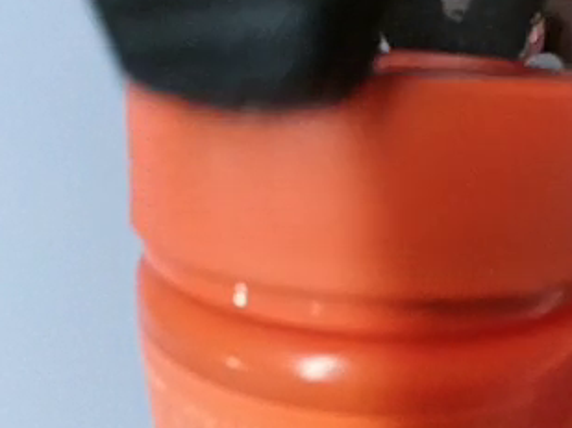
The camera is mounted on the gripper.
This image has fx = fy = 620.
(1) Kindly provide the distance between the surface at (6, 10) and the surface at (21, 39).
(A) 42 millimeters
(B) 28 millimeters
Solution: A
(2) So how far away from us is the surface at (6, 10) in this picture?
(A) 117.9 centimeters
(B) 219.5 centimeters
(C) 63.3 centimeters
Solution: C
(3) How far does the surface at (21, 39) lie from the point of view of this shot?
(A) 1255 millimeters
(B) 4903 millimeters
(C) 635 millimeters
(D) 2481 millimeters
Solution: C
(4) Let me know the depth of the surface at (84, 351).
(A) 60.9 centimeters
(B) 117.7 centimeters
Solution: A
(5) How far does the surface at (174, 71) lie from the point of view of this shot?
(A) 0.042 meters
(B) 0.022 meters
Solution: A
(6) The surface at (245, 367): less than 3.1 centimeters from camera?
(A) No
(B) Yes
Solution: A
